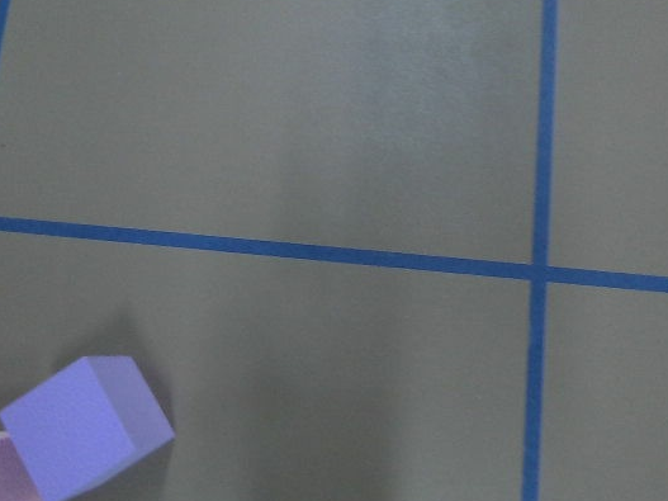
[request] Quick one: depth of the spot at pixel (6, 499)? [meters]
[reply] 0.324 m.
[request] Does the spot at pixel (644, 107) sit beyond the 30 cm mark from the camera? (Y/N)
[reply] Y.
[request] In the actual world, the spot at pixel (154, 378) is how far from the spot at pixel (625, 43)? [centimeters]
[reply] 37.9 cm.
